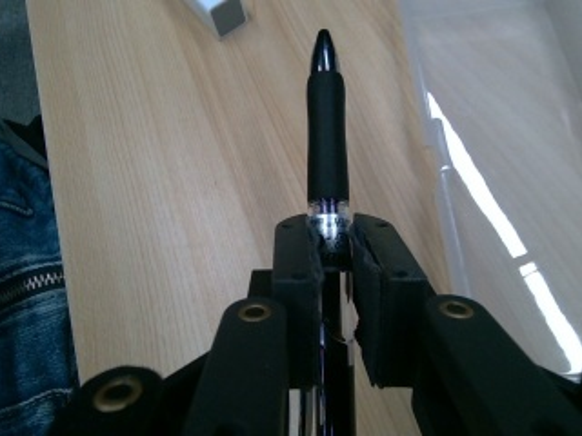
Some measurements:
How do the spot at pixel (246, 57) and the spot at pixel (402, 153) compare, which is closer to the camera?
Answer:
The spot at pixel (402, 153) is closer.
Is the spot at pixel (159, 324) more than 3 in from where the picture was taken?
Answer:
Yes
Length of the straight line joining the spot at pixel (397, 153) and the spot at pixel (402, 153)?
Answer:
approx 0.1 in
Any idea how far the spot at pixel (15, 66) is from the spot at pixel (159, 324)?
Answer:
About 53.6 in.
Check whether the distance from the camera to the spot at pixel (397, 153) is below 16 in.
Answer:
Yes
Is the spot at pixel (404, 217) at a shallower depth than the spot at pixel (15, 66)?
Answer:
Yes
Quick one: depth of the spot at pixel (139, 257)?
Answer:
Estimated at 6.7 in.
